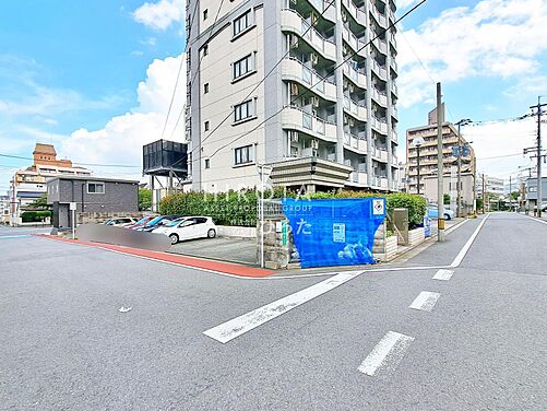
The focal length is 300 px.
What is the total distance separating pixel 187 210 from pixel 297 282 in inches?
562

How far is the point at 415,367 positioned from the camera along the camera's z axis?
2871 millimetres

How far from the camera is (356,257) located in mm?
8090

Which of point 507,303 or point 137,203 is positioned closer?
point 507,303

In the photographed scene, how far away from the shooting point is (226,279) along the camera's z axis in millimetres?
6790

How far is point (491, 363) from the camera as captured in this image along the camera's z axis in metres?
2.98

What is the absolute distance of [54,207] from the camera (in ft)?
95.2

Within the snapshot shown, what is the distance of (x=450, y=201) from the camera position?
42.4 meters

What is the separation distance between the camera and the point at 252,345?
3341 mm

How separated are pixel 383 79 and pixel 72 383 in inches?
1247

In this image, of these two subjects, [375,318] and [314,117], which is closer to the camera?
[375,318]

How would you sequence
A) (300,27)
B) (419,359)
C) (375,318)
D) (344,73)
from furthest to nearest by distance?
(344,73) > (300,27) > (375,318) > (419,359)

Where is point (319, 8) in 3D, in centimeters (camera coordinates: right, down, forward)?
(300, -1306, 2001)

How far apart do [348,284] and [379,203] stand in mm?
2936

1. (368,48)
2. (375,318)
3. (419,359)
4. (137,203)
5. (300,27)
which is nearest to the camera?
(419,359)

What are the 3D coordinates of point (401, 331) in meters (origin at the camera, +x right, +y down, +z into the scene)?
(1.56, 1.55, 3.70)

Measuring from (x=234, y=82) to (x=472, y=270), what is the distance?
17613mm

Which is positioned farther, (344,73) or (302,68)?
(344,73)

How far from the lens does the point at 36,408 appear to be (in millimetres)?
2233

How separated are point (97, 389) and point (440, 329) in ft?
12.6

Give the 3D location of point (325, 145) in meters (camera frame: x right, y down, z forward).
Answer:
(3.64, -4.18, 21.09)

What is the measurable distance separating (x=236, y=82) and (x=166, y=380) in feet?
64.9

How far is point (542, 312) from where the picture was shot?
4.40 meters
